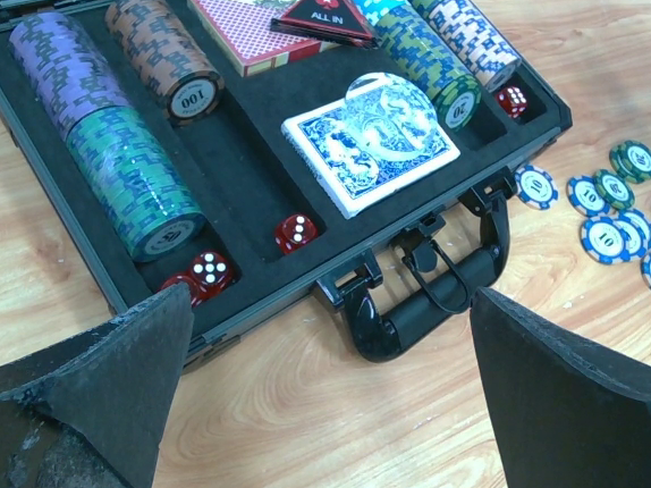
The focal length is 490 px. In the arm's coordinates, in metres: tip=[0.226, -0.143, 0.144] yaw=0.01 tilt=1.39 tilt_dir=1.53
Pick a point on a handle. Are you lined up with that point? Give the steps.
Handle: pixel (385, 336)
Going straight down, the gripper lands at: (269, 387)
Offset right in the picture ≈ 0.059 m
Offset up in the picture ≈ 0.026 m
Picture right, in the arm's axes = (cos(yaw), sin(yaw)) = (cos(0.01), sin(0.01)) = (1.000, 0.010)
Picture up, in the arm's axes = (-sin(yaw), cos(yaw)) = (-0.010, 1.000)
Move = offset right · picture right + offset up · picture up = 0.059 · (1.000, 0.010) + 0.026 · (-0.010, 1.000) = (0.059, 0.027) m
Goal = tip + move = (0.226, -0.143) + (0.059, 0.027) = (0.285, -0.116) m
Length of the move = √(0.059² + 0.027²) = 0.065 m
Lined up (within 0.02 m)? 0.065 ≥ 0.02, so no
